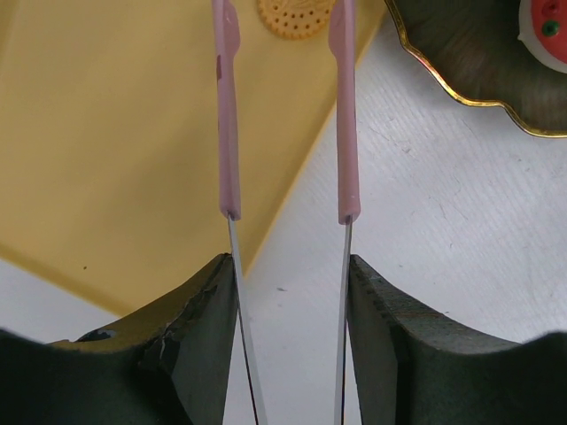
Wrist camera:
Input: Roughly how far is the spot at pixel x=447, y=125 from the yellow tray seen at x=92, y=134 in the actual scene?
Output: Roughly 24.8 cm in a straight line.
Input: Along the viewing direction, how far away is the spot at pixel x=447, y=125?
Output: Maybe 25.1 cm.
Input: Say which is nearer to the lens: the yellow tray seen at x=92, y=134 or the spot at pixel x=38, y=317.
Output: the yellow tray seen at x=92, y=134
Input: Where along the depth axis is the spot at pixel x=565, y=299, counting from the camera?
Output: 26.9 cm, roughly.
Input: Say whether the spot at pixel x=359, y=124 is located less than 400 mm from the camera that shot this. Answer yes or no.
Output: Yes.
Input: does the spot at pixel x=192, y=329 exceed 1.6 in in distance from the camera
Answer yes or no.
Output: Yes.
